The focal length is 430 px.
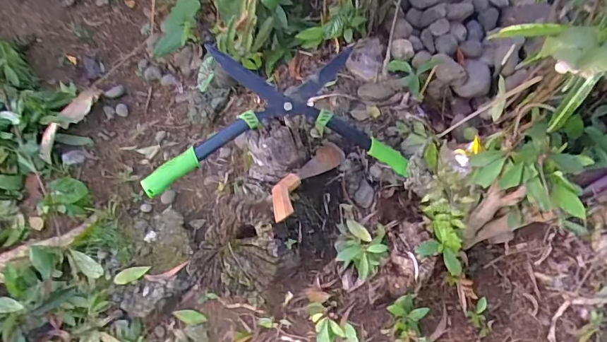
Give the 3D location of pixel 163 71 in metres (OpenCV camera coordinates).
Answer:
(-0.482, -0.341, 1.488)

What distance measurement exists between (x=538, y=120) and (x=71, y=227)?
51.96 inches

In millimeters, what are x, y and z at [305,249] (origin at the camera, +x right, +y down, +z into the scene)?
(4, 173, 962)

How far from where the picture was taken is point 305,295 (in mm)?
1030

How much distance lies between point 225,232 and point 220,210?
46 millimetres

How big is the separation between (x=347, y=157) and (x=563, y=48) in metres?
0.53

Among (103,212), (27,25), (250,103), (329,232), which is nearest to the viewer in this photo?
(329,232)

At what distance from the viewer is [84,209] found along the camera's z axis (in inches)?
46.98

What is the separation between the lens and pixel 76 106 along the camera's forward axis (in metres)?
1.39

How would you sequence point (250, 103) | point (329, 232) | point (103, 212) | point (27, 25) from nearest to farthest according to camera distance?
point (329, 232)
point (103, 212)
point (250, 103)
point (27, 25)

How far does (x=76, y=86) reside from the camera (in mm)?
1493

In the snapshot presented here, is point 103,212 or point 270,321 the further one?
point 103,212

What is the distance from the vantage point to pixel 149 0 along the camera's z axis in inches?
61.31

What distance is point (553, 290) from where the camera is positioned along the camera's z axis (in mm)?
1078

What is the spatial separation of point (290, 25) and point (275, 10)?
0.411 ft

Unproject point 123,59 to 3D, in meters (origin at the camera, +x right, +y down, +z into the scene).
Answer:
(-0.638, -0.397, 1.535)

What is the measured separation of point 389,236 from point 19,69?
131.2cm

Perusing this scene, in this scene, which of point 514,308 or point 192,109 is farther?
point 192,109

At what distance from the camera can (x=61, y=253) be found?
1109 mm

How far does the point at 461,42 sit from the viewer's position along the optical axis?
53.68 inches

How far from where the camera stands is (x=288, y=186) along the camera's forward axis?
905 millimetres

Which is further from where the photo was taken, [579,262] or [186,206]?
[186,206]

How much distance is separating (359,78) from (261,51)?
11.85 inches
